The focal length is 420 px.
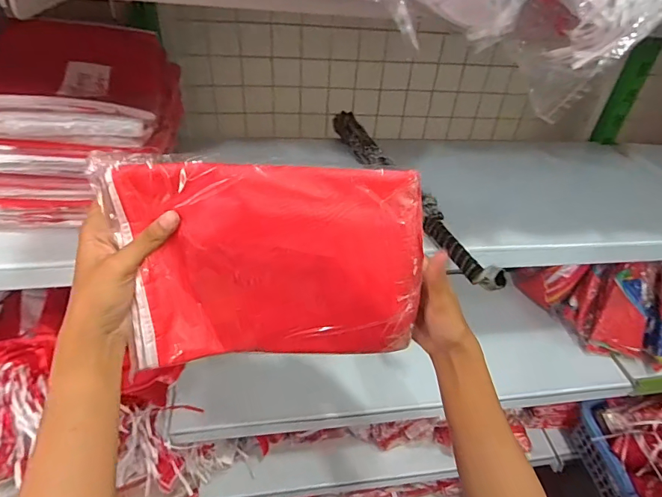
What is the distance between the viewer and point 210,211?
34.3 cm

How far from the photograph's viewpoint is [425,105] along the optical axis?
0.802m

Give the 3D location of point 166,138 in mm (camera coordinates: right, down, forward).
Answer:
(-216, -144, 564)

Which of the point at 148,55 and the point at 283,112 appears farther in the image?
the point at 283,112

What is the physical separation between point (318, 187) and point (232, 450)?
0.801m

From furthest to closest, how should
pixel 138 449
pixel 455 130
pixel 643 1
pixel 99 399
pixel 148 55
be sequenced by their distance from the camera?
1. pixel 455 130
2. pixel 138 449
3. pixel 148 55
4. pixel 99 399
5. pixel 643 1

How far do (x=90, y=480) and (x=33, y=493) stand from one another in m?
0.034

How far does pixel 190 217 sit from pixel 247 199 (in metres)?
0.051

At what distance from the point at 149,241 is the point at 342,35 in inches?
21.19

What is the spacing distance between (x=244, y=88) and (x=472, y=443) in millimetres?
651

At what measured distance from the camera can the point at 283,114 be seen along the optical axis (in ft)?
2.559

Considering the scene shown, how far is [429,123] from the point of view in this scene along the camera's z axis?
0.828m

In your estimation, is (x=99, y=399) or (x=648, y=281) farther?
(x=648, y=281)

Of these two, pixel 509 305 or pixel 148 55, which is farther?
pixel 509 305

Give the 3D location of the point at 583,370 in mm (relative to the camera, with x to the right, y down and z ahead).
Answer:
(519, 250, 841)

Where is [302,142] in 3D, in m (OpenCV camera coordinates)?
(-0.052, -0.196, 0.782)

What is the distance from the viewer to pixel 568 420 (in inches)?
40.13

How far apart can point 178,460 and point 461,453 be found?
71.8 centimetres

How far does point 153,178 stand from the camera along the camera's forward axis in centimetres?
32.6

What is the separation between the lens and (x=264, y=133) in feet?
2.616

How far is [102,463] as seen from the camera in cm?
32.5

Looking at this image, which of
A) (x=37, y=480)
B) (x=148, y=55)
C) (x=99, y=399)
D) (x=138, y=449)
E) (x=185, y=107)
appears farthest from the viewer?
(x=185, y=107)

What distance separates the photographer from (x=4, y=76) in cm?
51.5
